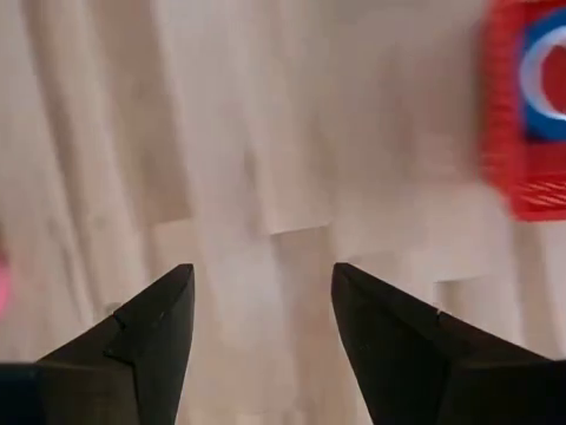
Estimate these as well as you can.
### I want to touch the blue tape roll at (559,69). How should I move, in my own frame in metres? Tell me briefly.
0.149 m right, 0.057 m up and 0.102 m forward from the fingertips.

